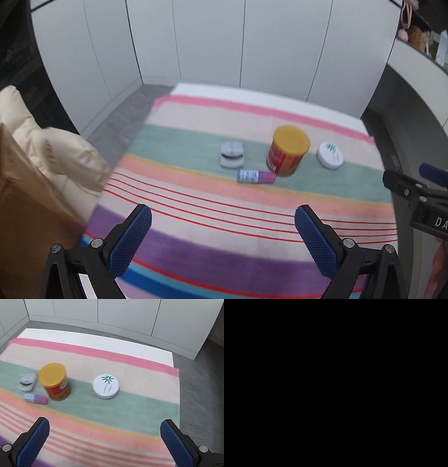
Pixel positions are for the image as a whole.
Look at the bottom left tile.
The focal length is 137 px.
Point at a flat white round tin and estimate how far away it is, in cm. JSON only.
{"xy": [105, 386], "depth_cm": 28.8}
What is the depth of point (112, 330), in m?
1.14
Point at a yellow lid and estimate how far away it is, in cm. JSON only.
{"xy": [56, 381], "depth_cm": 23.9}
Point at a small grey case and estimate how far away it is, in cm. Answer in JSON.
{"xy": [27, 381], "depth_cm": 29.0}
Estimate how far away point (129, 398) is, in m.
0.29
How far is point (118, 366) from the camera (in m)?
0.34
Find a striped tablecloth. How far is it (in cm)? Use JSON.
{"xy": [103, 453], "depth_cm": 22.2}
